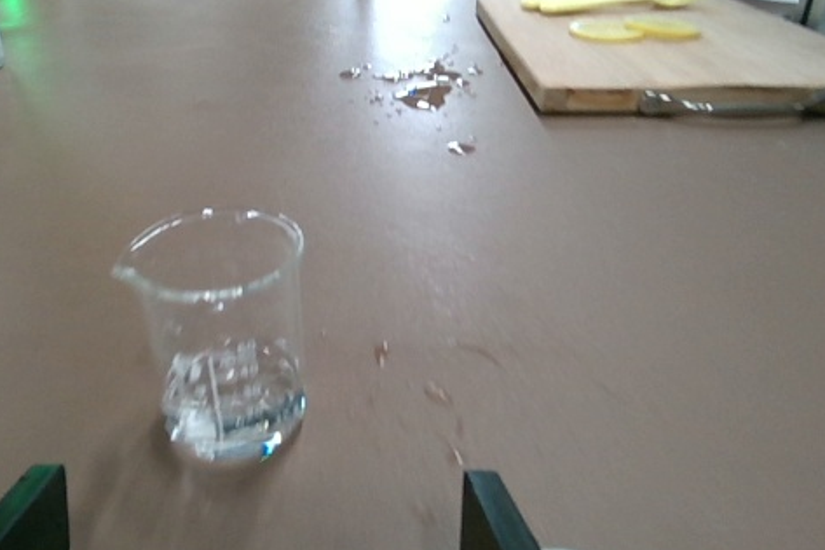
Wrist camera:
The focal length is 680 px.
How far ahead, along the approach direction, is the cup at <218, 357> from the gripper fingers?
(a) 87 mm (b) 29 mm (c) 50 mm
(c)
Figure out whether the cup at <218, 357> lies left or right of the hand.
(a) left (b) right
(a)
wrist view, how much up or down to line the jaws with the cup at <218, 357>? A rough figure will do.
17 mm up
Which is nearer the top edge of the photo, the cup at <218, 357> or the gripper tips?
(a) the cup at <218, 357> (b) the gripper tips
(a)
